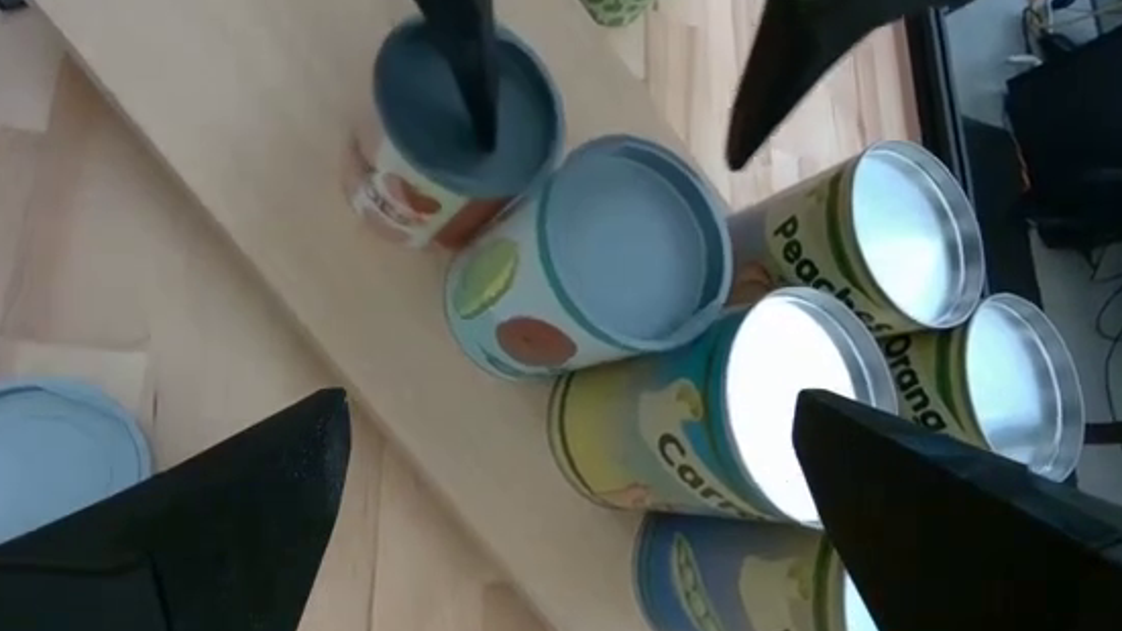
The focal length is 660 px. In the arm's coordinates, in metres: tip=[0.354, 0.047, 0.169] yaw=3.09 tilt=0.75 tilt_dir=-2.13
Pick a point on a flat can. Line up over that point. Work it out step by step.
Flat can: at (15, 469)
Where the gripper would land: (390, 451)
Offset right in the image ≈ -0.112 m
Offset up in the image ≈ -0.008 m
Image right, in the arm's axes = (cos(yaw), sin(yaw)) = (cos(3.09), sin(3.09)) = (-0.999, 0.052)
Image up, in the arm's axes = (-sin(yaw), cos(yaw)) = (-0.052, -0.999)
Move = offset right × image right + offset up × image up = -0.112 × (-0.999, 0.052) + (-0.008) × (-0.052, -0.999) = (0.112, 0.002) m
Goal = tip + move = (0.354, 0.047) + (0.112, 0.002) = (0.466, 0.049) m
Length of the move = √(0.112² + 0.002²) = 0.112 m
Already lined up (within 0.02 m)? 0.112 ≥ 0.02, so no
